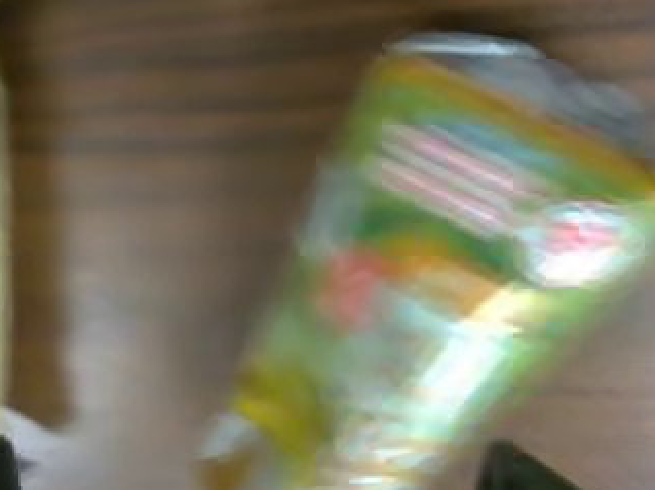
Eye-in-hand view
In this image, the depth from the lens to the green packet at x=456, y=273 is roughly 12.8 cm.
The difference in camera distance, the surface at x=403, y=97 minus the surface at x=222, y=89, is -3.2 cm.
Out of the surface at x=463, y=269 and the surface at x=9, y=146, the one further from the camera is the surface at x=9, y=146.
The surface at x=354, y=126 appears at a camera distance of 16.1 cm.
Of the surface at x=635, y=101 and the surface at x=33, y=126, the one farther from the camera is the surface at x=33, y=126.
